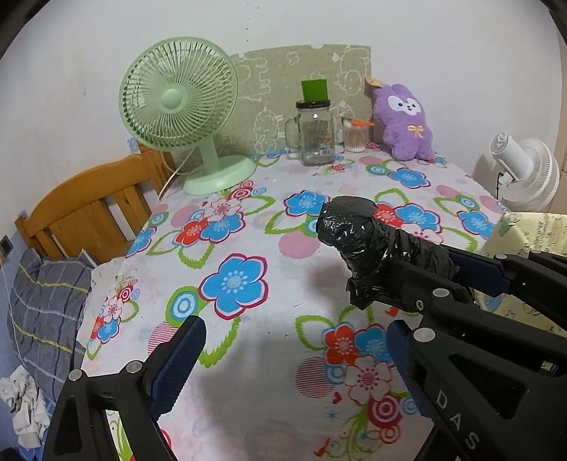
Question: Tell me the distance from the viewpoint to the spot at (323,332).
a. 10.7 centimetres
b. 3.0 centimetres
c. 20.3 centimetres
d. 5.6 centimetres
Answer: c. 20.3 centimetres

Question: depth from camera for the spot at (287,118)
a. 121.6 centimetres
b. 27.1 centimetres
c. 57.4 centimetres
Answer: c. 57.4 centimetres

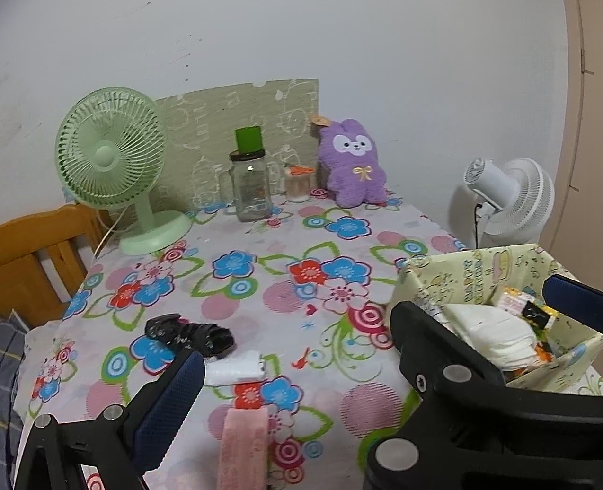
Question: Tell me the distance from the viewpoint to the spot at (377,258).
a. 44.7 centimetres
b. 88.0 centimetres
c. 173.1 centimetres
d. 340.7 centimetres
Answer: a. 44.7 centimetres

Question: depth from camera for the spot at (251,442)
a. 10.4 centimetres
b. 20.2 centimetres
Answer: b. 20.2 centimetres

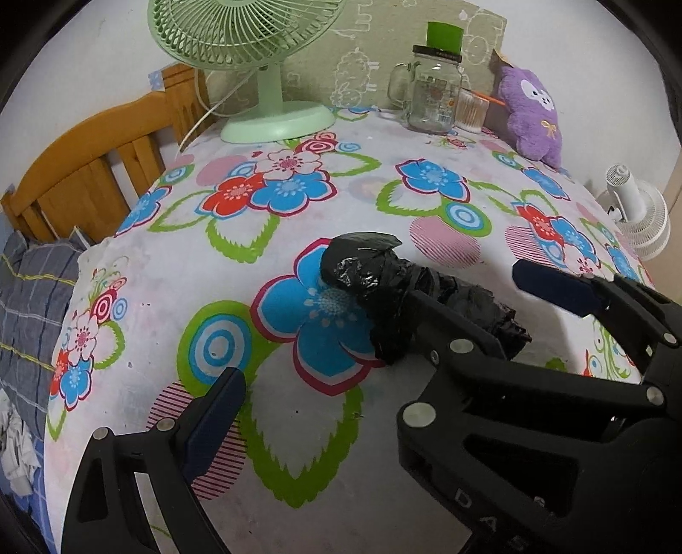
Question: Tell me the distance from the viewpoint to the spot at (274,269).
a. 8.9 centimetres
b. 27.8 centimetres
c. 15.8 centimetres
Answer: c. 15.8 centimetres

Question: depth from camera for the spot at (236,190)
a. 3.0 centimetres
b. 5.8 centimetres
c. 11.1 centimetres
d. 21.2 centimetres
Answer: d. 21.2 centimetres

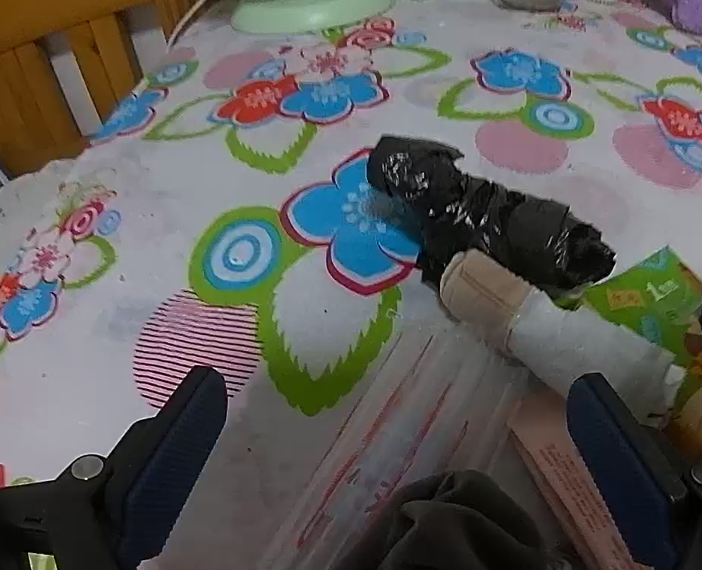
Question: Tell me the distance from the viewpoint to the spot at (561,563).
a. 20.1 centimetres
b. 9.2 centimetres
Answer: b. 9.2 centimetres

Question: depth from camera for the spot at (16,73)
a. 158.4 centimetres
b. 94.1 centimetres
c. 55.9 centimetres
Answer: c. 55.9 centimetres

